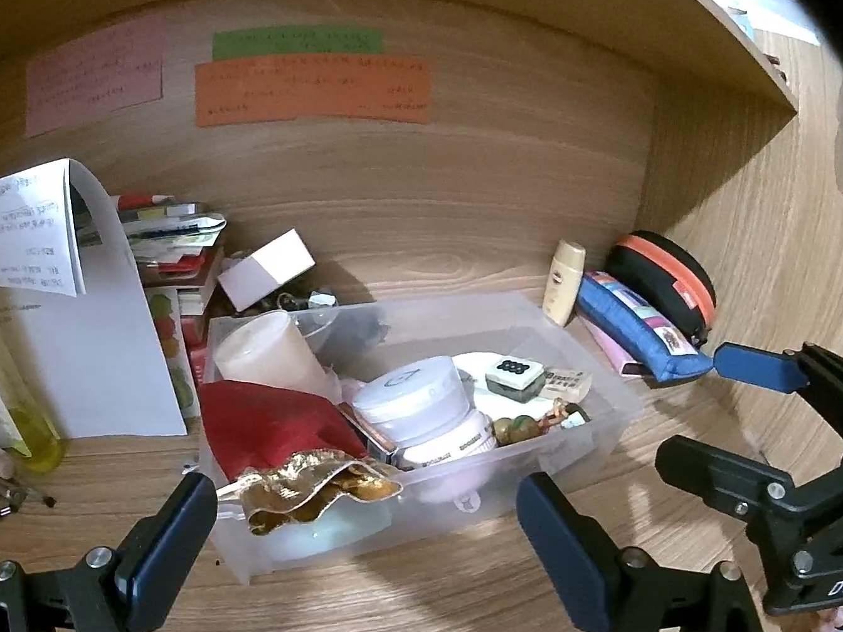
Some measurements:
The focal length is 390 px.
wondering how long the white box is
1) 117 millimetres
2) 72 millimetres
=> 2
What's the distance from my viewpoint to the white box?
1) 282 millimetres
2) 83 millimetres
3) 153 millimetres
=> 1
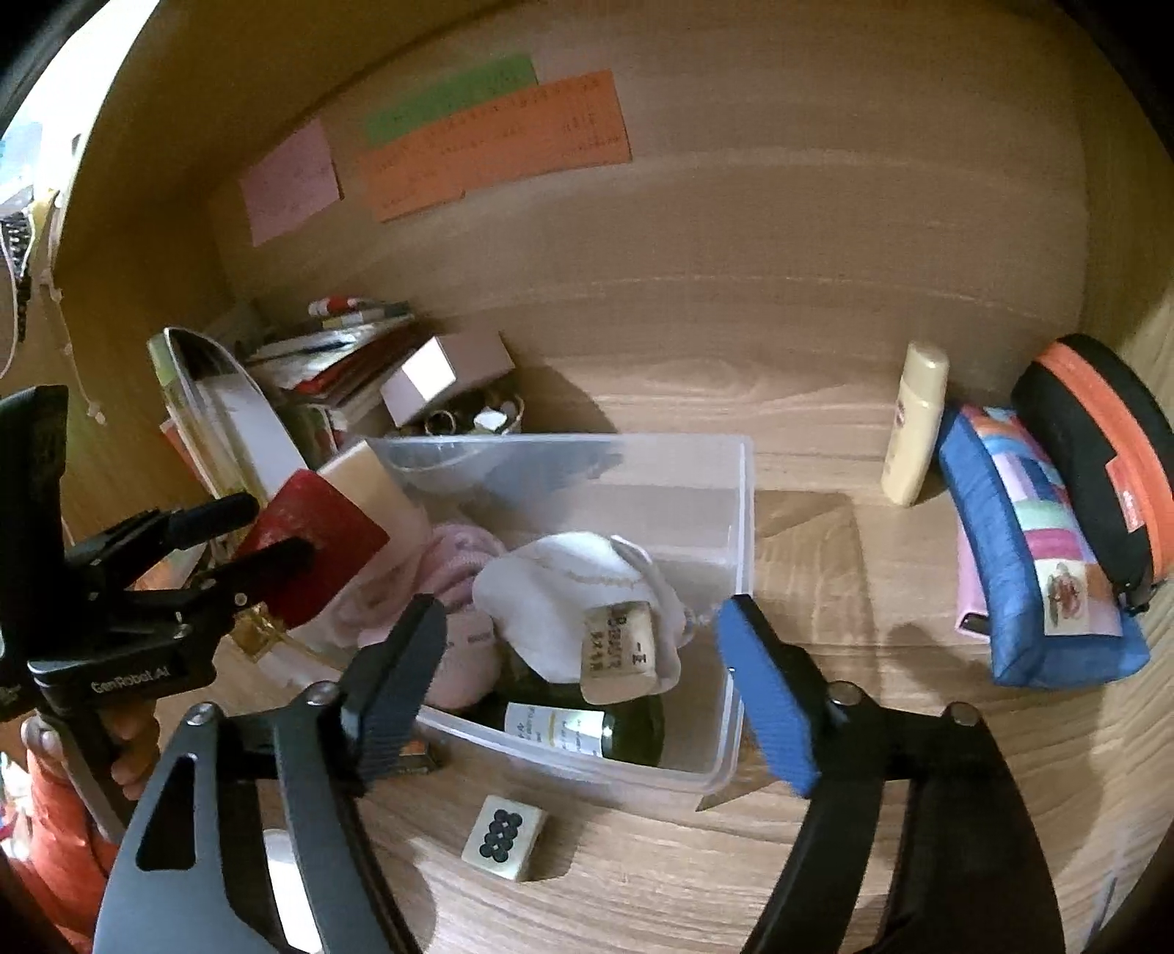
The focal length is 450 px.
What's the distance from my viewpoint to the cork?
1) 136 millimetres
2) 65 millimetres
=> 1
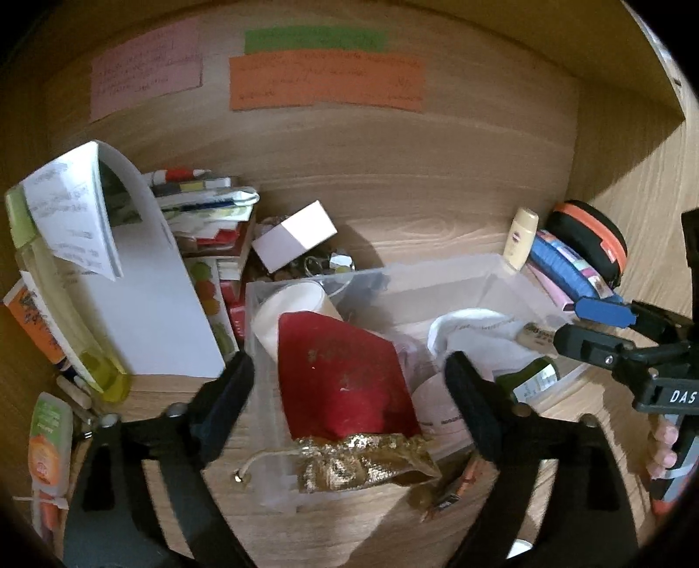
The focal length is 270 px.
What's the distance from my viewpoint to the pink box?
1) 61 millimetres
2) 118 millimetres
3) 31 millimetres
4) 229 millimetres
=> 4
